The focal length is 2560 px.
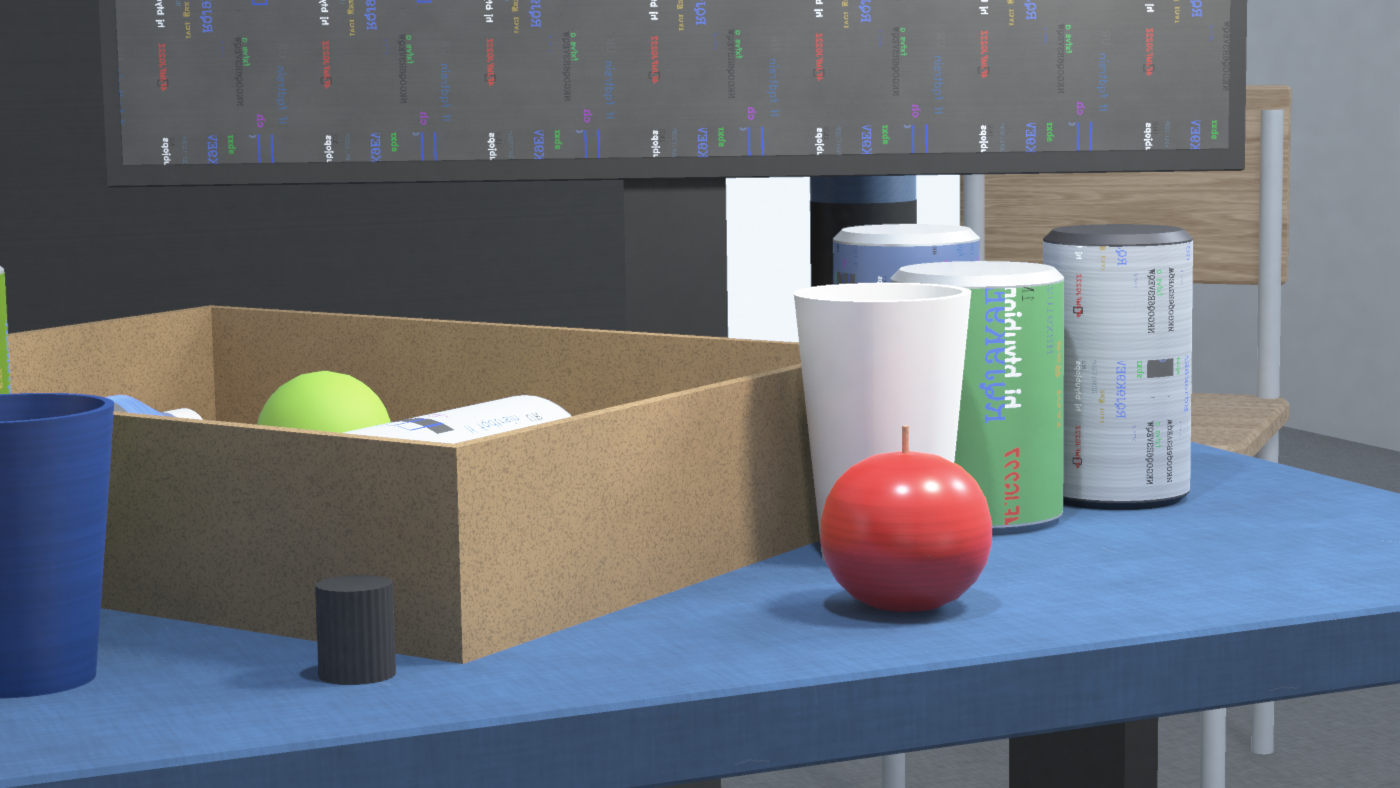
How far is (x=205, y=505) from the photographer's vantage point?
0.934 meters

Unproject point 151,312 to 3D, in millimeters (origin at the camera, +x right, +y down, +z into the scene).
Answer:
(-371, -55, 1737)

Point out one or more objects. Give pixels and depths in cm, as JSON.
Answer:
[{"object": "cap", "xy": [355, 629], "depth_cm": 84.8}, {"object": "monitor", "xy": [666, 101], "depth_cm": 136.2}]

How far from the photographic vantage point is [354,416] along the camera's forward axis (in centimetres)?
112.7

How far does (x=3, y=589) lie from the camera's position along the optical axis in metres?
0.832

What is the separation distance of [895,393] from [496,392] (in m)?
0.287

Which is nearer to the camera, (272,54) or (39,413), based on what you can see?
(39,413)

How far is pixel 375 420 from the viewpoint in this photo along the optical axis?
1135 millimetres

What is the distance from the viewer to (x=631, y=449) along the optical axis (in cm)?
95.5

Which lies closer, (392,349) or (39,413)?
(39,413)

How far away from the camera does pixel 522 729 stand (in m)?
0.810

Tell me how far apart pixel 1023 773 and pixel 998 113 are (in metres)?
1.486

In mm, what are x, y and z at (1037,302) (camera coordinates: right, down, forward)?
(141, -38, 1072)

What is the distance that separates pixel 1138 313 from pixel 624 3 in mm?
373

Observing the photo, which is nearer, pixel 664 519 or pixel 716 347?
pixel 664 519

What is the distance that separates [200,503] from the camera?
0.936m

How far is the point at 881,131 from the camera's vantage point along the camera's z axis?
1.362 metres

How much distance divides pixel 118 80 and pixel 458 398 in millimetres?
284
